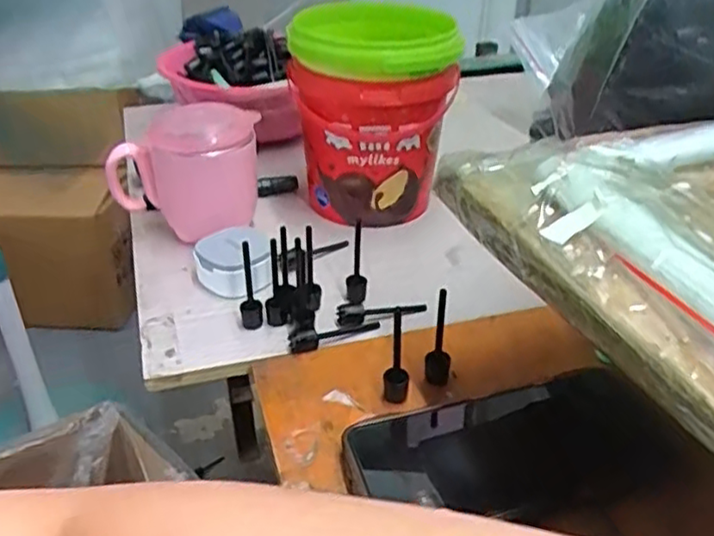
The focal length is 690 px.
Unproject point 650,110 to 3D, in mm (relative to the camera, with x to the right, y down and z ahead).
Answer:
(189, -101, 441)

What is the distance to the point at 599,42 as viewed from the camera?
44.9cm

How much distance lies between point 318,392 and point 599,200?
0.647 feet

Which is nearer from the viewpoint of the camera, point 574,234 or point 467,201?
point 574,234

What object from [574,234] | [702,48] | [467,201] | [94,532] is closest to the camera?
[94,532]

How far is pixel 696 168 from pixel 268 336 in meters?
0.269

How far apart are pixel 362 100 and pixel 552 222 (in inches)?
9.25

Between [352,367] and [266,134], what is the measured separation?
315 millimetres

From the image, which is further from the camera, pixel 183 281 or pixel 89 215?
pixel 89 215

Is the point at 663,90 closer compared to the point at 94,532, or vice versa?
the point at 94,532

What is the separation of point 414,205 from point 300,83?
136mm

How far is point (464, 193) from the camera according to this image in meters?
0.340

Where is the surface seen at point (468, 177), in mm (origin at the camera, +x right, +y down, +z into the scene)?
(56, -45, 343)

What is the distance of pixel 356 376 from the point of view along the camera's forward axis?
1.341 feet

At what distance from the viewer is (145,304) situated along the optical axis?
47.3 centimetres

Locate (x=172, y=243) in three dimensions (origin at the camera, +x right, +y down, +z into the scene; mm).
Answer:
(-145, -19, 539)

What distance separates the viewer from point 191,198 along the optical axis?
1.809 feet

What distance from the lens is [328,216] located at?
57.6 cm

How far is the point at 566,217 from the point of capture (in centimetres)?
29.0

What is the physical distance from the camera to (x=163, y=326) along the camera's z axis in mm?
453

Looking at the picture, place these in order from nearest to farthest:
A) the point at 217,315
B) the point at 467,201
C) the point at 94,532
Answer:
the point at 94,532
the point at 467,201
the point at 217,315

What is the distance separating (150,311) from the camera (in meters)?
0.471

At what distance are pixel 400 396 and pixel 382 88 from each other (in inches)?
8.81
